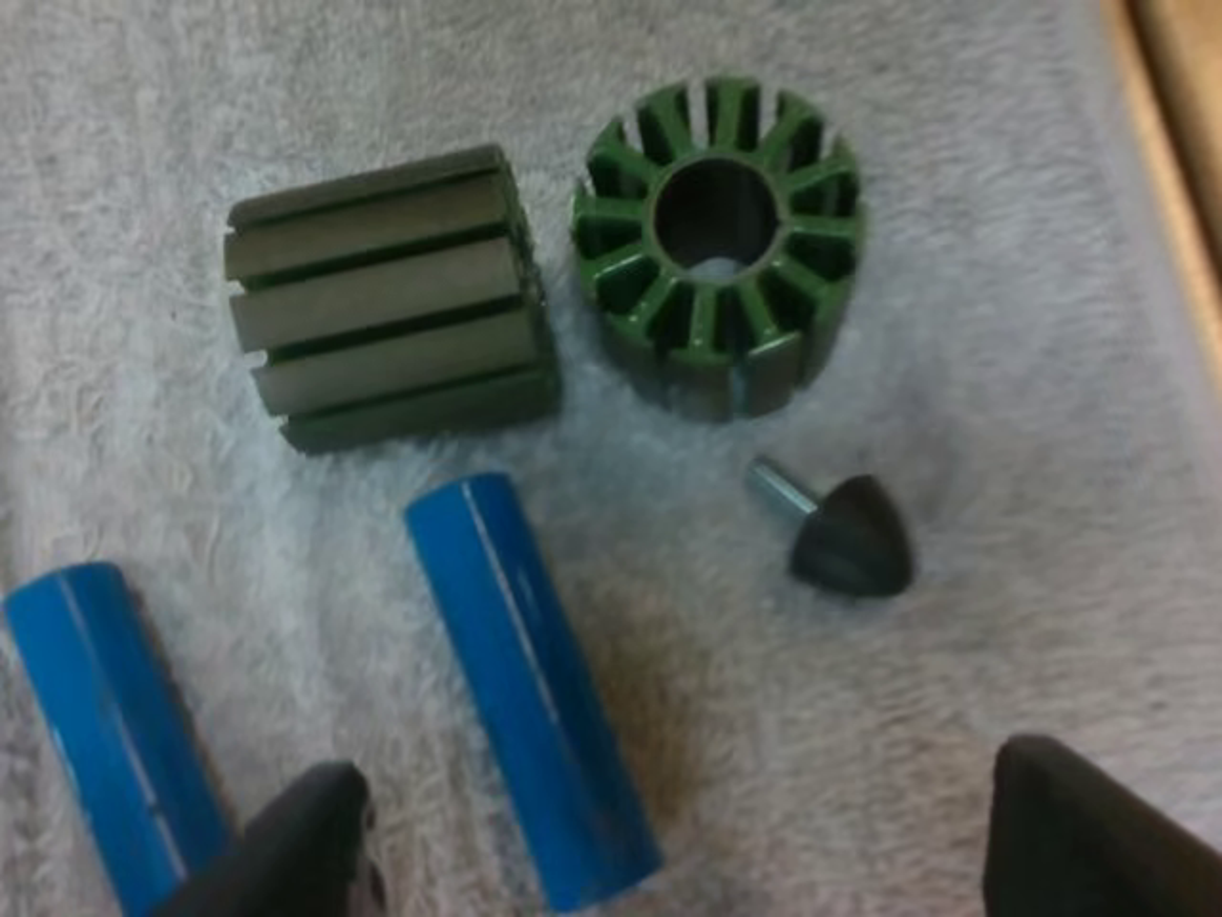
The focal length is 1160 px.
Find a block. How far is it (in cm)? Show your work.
Position in the image: (390, 297)
Edge pixels: (359, 175), (415, 434)
Size in the image = √((415 - 359)² + (434 - 175)²) = 265 px
True size ≈ 3.9 cm
Distance from the camera = focal length · true size / size in the image = 1160 · 3.9 / 265 = 17.1 cm
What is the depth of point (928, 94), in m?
0.199
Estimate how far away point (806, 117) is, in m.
0.158
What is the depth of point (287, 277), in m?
0.165
